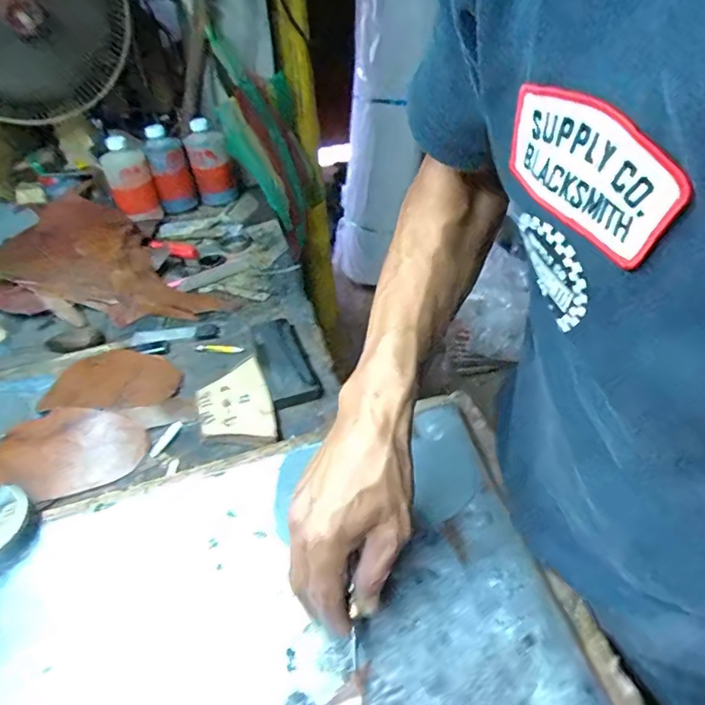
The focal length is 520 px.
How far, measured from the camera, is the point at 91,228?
84.4cm

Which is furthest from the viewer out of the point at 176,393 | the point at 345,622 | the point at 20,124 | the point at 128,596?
the point at 20,124

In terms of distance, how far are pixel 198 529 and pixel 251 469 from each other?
67mm

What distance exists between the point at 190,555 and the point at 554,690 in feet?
0.913

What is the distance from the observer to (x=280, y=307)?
72.5cm

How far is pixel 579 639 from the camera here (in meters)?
0.337

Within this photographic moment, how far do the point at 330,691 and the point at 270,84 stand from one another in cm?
100.7

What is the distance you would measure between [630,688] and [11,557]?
1.546 ft

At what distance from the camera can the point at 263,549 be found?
0.415 m

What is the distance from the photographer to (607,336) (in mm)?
213

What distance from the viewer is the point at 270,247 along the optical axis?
87.7 cm

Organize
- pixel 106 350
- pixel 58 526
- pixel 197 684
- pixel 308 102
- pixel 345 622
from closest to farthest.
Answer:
pixel 345 622 < pixel 197 684 < pixel 58 526 < pixel 106 350 < pixel 308 102

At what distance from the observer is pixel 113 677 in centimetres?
36.6

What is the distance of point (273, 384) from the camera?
567 mm

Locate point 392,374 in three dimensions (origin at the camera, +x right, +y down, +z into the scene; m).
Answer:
(0.026, 0.014, 0.333)

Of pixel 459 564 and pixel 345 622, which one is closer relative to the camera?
pixel 345 622

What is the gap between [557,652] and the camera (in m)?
0.331

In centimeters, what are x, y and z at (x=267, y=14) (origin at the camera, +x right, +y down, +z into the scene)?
(-16.5, -65.8, 100.5)

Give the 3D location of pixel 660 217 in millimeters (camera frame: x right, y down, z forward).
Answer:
(105, -46, 174)

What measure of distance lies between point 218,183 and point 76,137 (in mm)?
306

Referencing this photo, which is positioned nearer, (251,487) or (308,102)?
(251,487)

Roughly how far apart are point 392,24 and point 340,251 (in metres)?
0.844

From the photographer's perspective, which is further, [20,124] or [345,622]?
[20,124]
